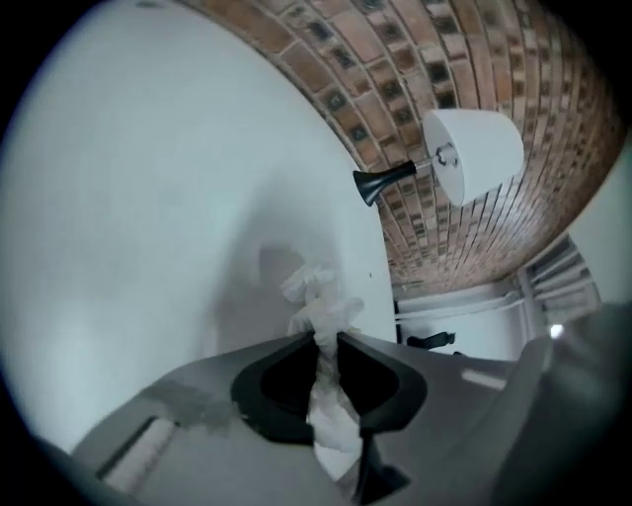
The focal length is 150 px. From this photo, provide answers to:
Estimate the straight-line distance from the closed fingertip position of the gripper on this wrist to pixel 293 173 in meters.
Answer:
0.15

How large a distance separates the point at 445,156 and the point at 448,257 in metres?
1.03

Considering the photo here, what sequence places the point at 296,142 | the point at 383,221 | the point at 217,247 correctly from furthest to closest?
the point at 383,221 > the point at 296,142 > the point at 217,247

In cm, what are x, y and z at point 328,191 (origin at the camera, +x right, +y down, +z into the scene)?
(1.1, -9.1, 19.2)

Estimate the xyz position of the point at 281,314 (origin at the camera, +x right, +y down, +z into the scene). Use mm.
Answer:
(-27, 40, 102)

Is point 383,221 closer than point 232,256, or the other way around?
point 232,256

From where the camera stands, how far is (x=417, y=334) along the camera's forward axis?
7.863 feet

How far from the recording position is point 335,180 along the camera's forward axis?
22.0cm

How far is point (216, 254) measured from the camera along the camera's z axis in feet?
0.23

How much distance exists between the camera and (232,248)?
7.9 cm

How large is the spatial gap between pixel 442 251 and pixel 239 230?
1.18m

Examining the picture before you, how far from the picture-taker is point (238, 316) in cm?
7.2

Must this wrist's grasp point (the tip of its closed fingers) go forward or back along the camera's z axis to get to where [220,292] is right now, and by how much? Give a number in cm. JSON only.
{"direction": "back", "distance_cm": 4.2}

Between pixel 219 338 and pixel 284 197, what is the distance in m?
0.11

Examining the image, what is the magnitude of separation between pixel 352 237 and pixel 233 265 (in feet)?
0.56

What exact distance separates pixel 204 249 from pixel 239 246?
2.0 cm

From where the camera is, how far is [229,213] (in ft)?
0.27

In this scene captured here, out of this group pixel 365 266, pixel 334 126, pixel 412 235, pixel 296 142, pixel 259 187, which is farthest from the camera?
pixel 412 235

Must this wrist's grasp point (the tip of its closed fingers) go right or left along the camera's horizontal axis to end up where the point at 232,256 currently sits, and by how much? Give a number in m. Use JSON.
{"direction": "left", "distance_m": 0.057}

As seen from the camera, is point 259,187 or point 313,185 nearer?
point 259,187

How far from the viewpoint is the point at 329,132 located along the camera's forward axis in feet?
0.90

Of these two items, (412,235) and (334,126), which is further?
(412,235)

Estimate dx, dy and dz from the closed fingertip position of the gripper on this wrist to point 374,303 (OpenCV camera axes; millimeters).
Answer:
(79, 19, 114)

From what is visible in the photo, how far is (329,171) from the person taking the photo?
21.3 centimetres

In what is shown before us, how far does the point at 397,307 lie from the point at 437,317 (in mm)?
833

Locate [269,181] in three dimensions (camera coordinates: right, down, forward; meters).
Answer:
(-0.042, -0.063, 0.111)

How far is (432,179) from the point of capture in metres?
0.40
